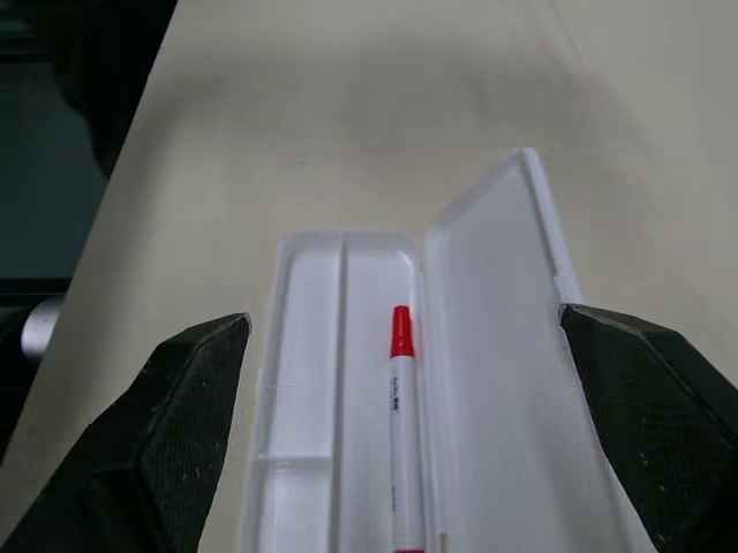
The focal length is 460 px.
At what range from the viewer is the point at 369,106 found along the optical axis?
35.7 centimetres

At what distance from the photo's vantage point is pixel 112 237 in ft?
0.972

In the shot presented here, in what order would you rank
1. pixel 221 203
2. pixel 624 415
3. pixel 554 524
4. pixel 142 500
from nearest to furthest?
1. pixel 142 500
2. pixel 624 415
3. pixel 554 524
4. pixel 221 203

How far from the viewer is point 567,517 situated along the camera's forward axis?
14.5cm

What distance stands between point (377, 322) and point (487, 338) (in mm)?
69

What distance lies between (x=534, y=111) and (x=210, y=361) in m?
0.362

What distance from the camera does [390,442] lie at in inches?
8.80

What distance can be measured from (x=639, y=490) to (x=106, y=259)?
30.0 cm

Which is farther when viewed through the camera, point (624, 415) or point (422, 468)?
point (422, 468)

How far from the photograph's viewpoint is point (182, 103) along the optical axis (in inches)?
14.31

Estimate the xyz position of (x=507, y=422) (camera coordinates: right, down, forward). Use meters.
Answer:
(0.060, 0.060, 0.187)

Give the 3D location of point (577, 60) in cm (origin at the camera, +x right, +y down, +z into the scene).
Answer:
(19.2, -19.3, 40.4)

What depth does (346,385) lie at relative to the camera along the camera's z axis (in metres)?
0.239

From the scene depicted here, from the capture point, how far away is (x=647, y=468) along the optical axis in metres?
0.072

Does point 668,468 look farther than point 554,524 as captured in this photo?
No

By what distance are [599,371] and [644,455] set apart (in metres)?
0.018

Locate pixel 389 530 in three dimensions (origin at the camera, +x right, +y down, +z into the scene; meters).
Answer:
(0.012, 0.115, 0.204)

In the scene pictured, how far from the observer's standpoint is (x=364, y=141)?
0.339 m

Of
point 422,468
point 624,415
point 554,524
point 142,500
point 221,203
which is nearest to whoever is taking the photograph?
point 142,500

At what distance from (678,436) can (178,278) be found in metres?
0.266

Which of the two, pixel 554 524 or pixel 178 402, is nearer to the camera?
pixel 178 402

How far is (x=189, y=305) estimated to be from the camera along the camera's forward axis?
26.7cm

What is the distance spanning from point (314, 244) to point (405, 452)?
0.135m
